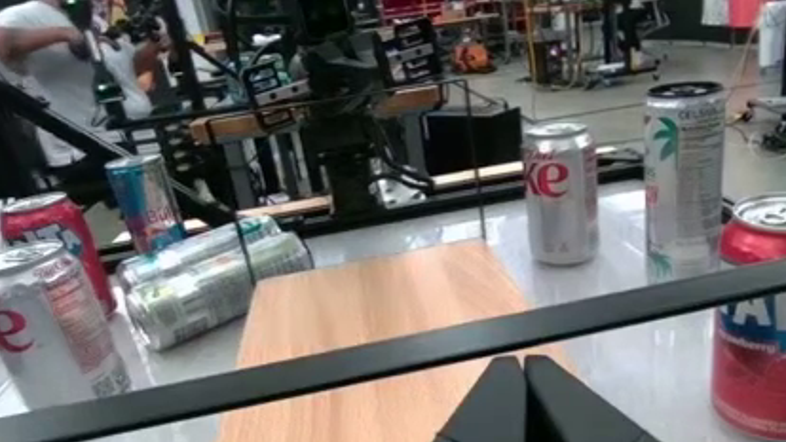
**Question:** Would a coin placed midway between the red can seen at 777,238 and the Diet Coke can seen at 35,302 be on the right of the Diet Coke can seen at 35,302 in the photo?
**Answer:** Yes.

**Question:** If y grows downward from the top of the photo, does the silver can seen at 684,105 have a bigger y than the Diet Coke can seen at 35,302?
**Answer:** No.

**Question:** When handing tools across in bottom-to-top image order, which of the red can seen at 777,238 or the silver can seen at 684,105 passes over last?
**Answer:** The silver can.

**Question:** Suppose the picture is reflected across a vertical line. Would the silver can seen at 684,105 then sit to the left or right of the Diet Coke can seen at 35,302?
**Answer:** Left.

